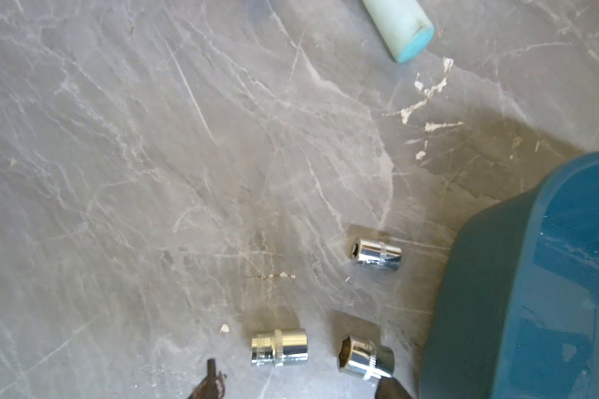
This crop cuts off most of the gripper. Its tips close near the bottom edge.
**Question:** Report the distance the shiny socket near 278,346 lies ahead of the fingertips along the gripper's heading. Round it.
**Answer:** about 4 centimetres

